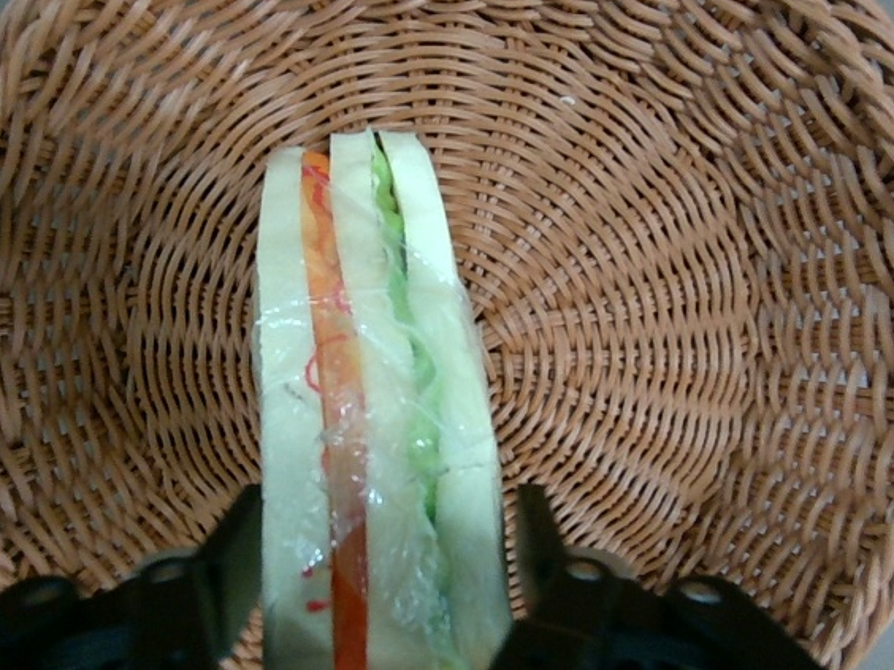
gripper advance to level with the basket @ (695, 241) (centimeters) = 4.8
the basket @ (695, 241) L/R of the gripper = right
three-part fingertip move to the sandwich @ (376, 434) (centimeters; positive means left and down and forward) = [0.2, -3.2, -2.8]
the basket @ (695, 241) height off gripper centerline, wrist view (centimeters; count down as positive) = -6.9
